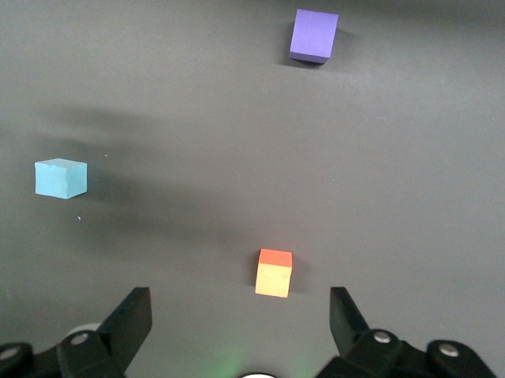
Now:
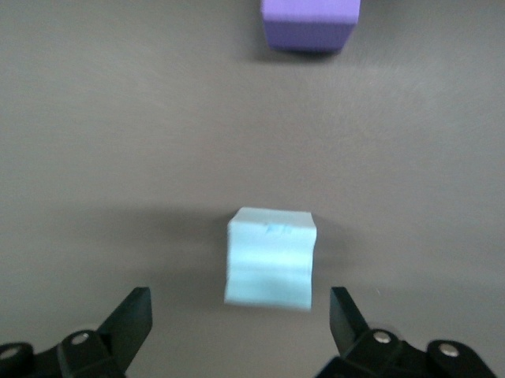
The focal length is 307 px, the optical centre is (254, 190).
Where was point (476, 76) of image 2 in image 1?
[385, 83]
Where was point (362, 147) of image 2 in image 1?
[329, 112]
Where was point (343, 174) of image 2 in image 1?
[318, 124]
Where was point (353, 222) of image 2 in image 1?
[321, 148]
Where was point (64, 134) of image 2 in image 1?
[181, 91]
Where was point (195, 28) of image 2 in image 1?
[254, 44]
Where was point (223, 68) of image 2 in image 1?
[266, 66]
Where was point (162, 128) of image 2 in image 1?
[233, 93]
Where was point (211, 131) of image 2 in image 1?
[257, 97]
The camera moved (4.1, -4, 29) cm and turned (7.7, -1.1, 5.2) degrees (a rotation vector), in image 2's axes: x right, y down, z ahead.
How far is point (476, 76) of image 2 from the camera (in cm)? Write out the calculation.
In image 1: (385, 83)
Lens distortion: small
With the camera's turn undone = (385, 83) rotated by (-7.7, 1.1, -5.2) degrees = (379, 116)
Shift in x = 379 − 476 = -97 px
Pixels from centre = 379 − 254 = 125 px
Depth = (focal length × move right − pixels from centre × move ahead) ÷ shift = (307 × 4.1 − 125 × 29) ÷ (-97) = (1258.7 − 3625) ÷ (-97) = -2366.3 ÷ (-97) = 24.4 cm
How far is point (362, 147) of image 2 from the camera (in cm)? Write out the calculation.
In image 1: (329, 112)
Lens distortion: small
With the camera's turn undone = (329, 112) rotated by (-7.7, 1.1, -5.2) degrees = (328, 148)
Shift in x = 328 − 362 = -34 px
Pixels from centre = 328 − 254 = 74 px
Depth = (focal length × move right − pixels from centre × move ahead) ÷ shift = (307 × 4.1 − 74 × 29) ÷ (-34) = (1258.7 − 2146) ÷ (-34) = -887.3 ÷ (-34) = 26.1 cm
